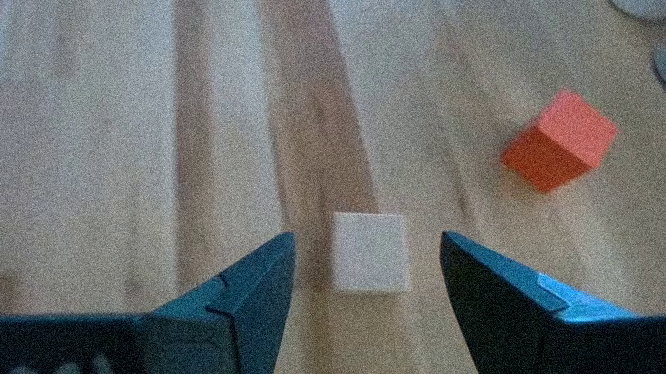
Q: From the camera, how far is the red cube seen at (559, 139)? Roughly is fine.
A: 6 inches.
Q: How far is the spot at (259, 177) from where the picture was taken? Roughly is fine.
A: 6 inches.
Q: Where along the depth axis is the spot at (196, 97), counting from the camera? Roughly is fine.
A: 7 inches.
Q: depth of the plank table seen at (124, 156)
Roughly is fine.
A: 6 inches.
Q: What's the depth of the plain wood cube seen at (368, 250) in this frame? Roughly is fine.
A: 5 inches.
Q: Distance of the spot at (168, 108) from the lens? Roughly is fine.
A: 6 inches.
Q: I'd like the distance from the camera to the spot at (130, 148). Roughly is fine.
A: 6 inches.
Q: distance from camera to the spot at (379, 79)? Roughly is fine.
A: 7 inches.
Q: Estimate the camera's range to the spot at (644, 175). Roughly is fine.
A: 7 inches.
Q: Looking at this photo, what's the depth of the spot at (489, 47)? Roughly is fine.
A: 8 inches.
